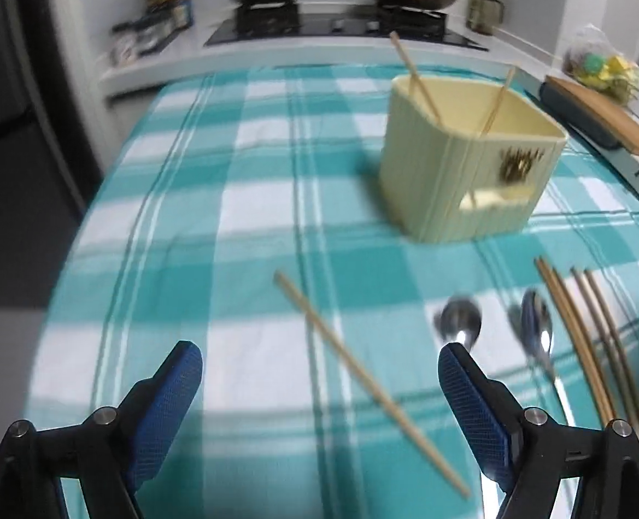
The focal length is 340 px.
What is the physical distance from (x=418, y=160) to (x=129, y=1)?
0.972m

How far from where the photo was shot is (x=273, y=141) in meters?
0.443

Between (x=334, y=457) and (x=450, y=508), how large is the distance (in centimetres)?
8.9

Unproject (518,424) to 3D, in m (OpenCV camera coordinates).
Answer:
(0.050, 0.042, 0.067)

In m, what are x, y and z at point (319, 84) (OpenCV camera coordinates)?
(0.000, -0.339, 0.592)

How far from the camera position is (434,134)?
0.792ft

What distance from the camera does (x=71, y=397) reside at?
0.204 m

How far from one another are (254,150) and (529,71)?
751 mm

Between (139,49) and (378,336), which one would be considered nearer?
(378,336)

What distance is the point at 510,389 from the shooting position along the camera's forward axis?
0.218 meters

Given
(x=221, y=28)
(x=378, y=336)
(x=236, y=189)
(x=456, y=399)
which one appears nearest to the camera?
(x=456, y=399)

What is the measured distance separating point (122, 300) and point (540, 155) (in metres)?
0.403

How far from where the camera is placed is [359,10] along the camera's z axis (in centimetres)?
99.5

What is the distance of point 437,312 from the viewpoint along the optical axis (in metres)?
0.269

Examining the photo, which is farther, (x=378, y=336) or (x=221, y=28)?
(x=221, y=28)

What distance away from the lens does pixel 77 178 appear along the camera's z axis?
684 mm

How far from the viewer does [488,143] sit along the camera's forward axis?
0.230 meters

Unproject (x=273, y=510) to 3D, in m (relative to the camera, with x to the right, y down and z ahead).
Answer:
(-0.029, 0.158, 0.168)

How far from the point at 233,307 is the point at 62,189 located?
2.552 ft

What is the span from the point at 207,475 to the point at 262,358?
97 millimetres

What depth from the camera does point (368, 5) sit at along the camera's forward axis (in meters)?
0.996

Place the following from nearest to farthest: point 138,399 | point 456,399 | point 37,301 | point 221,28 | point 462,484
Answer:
point 138,399 < point 456,399 < point 462,484 < point 221,28 < point 37,301

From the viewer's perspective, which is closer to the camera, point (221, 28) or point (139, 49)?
point (139, 49)
